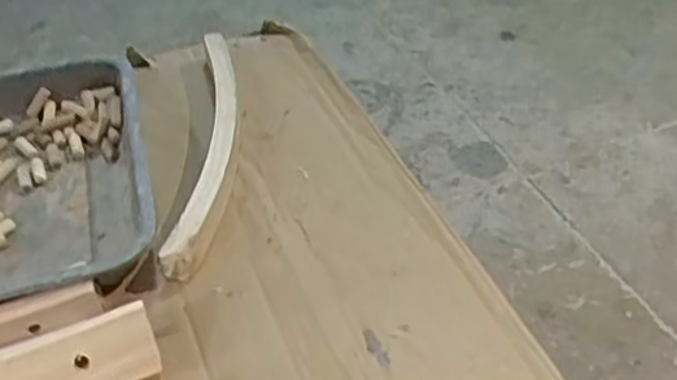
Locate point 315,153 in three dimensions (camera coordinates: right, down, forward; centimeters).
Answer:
(-2.0, -3.2, 68.5)

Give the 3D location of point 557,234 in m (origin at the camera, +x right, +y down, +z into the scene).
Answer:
(0.482, 0.097, 1.688)

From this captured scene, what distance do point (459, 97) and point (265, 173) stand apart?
1552 mm

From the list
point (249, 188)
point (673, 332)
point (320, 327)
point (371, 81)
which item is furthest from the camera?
point (371, 81)

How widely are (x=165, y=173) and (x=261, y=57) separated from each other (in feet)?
0.59

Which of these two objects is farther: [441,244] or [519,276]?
[519,276]

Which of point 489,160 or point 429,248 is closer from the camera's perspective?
point 429,248

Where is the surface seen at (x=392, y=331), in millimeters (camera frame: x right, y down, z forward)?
(37, 98, 536)

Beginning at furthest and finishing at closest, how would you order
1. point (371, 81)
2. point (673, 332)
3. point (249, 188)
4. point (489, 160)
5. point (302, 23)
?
point (302, 23), point (371, 81), point (489, 160), point (673, 332), point (249, 188)

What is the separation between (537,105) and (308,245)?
5.159ft

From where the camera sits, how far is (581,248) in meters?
1.65

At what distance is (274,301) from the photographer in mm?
571

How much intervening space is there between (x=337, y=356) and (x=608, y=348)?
1066mm

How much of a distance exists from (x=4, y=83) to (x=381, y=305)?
1.408 ft

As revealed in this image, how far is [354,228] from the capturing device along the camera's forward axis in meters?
0.62

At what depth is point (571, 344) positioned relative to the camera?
1.47 metres

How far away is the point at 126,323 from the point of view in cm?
50.3

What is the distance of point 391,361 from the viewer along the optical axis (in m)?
0.52

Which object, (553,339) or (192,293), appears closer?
(192,293)

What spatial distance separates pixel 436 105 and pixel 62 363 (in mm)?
1737

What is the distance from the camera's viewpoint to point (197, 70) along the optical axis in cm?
79.9

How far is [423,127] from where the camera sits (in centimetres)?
204.3

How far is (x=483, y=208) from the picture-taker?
1.77 m
